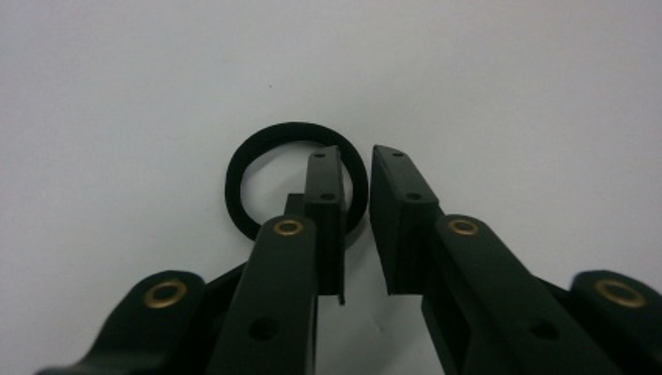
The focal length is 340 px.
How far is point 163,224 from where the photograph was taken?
0.114 meters

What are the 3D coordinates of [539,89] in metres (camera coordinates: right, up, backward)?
(0.079, 0.037, -0.127)

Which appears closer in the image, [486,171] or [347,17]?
[486,171]

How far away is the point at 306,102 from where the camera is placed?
0.422 ft

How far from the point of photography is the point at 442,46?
136 mm

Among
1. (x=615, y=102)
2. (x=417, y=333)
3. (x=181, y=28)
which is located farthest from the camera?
(x=181, y=28)

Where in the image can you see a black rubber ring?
(256, 160)

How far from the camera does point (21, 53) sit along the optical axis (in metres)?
0.143

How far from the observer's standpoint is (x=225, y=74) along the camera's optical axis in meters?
0.135

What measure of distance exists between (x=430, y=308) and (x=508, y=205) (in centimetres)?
5.7

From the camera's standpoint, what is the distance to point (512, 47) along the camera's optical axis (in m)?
0.134

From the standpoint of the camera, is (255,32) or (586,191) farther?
(255,32)

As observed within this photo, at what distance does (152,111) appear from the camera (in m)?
0.130

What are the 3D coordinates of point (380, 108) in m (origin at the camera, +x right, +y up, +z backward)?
(0.018, 0.030, -0.127)

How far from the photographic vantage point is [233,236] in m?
0.112

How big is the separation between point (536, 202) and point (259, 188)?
9.3cm

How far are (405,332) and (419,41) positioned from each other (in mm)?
109

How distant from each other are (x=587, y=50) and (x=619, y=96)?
2.2 centimetres
